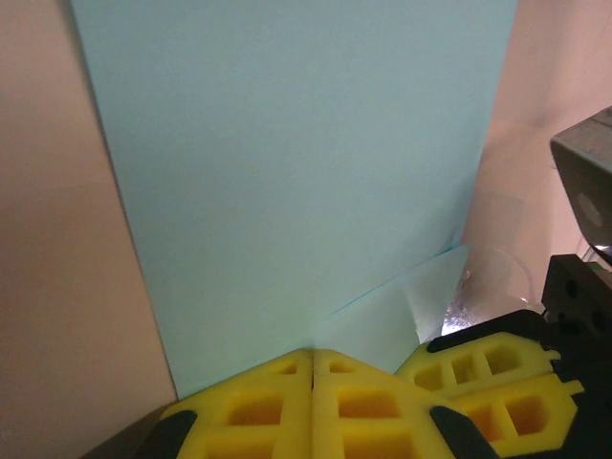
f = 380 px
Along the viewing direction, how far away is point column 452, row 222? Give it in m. 0.128 meters or so.
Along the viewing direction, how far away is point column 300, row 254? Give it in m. 0.079 meters or so.
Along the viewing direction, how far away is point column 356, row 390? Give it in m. 0.071 meters or so.
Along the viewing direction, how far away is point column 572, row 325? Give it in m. 0.121 meters or so.
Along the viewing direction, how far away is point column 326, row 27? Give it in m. 0.064 meters or so.
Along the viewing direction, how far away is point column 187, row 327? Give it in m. 0.064 meters or so.
